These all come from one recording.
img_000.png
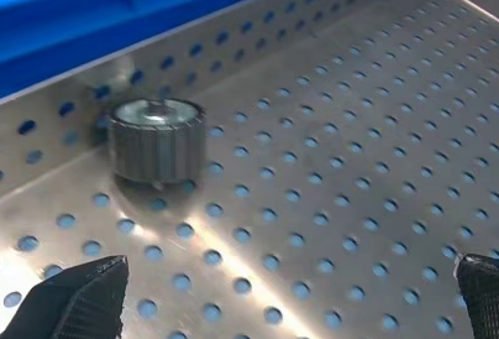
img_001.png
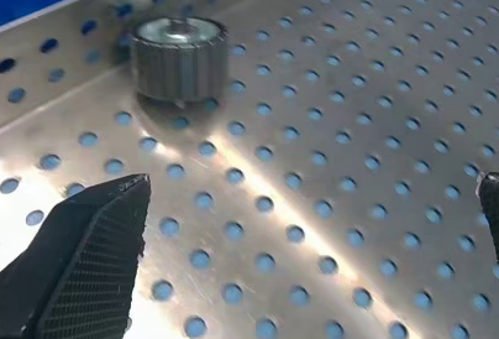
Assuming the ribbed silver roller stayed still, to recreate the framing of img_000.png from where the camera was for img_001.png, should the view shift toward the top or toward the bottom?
toward the top
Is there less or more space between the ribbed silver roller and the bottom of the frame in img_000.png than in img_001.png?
less
